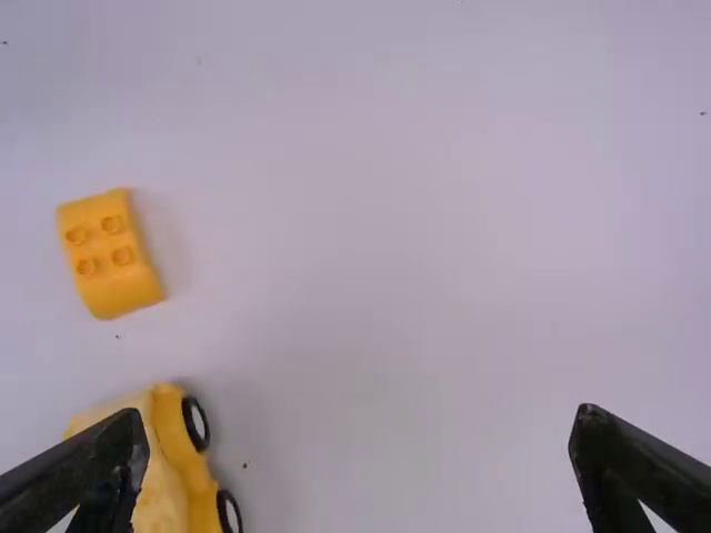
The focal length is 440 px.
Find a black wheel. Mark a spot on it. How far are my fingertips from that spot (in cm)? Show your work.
Where the fingertips would meet: pixel (360, 431), depth ≈ 9.5 cm
Black wheel: pixel (193, 413), depth ≈ 19.7 cm
Forward = object depth - fingertip depth = 19.7 - 9.5 = 10.2 cm
Right of the fingertips ≈ -7.5 cm
Down from the fingertips ≈ 3.0 cm
Straight-line distance = sqrt(forward^2 + right^2 + down^2) = sqrt(10.2^2 + (-7.5)^2 + 3.0^2) = 13.0 cm
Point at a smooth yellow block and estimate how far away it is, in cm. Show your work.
Pixel: (117, 280)
Edge pixels: (89, 198), (127, 311)
Apparent size = sqrt((127 - 89)^2 + (311 - 198)^2) = 119 px
Physical size ≈ 5.6 cm
Depth = focal length * physical size / apparent size = 440 * 5.6 / 119 = 20.7 cm
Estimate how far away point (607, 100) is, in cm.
26.8
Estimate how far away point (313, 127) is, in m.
0.240
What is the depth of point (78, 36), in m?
0.228
